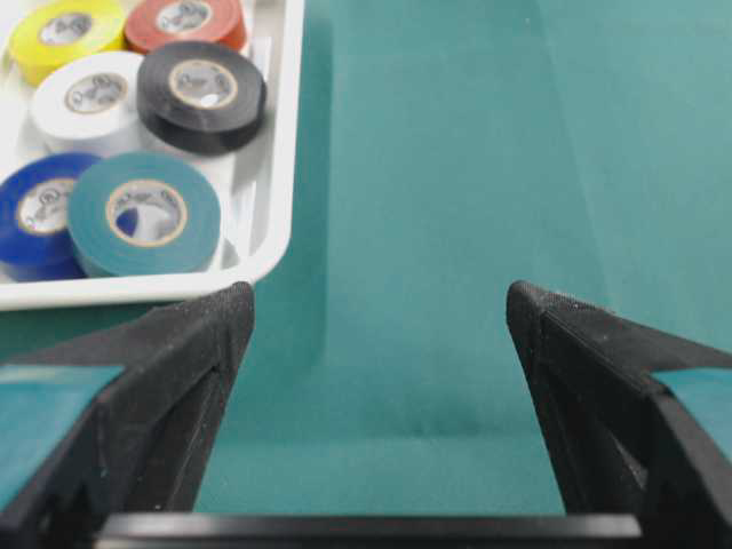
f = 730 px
### Order the point at (x=690, y=332) and the point at (x=464, y=88) by distance to the camera: which is closest?
The point at (x=690, y=332)

### Depth of the point at (x=284, y=342) from the viewer in m?
0.337 m

### The point at (x=416, y=203) is how far from the camera in m?
0.381 m

### what depth is the point at (x=48, y=260) at
Give it in m.
0.352 m

### Is the point at (x=92, y=307) more distant from the camera than 0.88 m? Yes or no?
No

### Please tell me the depth of the point at (x=534, y=172) as seen from the camera. Give it in m.
0.388 m

